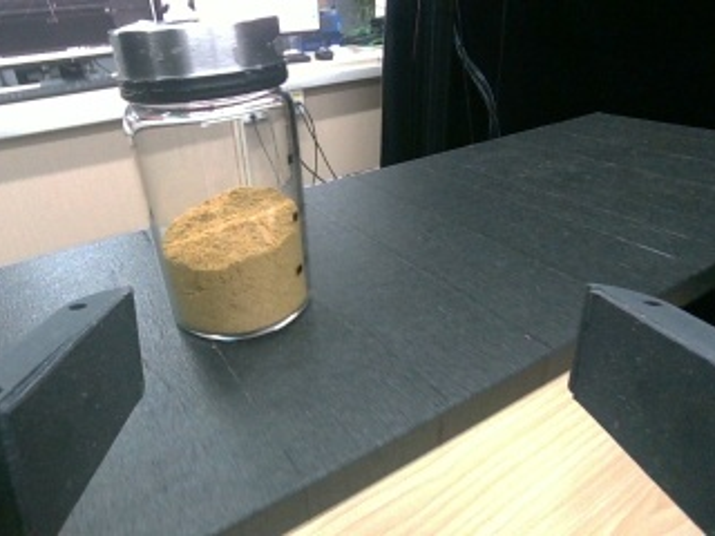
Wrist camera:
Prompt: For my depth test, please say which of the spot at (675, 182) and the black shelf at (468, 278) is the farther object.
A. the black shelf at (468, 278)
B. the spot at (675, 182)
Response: B.

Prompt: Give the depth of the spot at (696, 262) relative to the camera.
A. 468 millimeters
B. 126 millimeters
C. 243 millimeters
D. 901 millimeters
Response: C.

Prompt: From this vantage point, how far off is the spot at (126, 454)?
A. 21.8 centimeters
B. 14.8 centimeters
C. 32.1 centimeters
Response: B.

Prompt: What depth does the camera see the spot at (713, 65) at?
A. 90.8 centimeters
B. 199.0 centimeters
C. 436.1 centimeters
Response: A.

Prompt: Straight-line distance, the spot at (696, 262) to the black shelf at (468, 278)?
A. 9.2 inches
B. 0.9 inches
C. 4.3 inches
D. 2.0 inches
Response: C.

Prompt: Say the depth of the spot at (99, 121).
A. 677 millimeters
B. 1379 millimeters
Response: B.

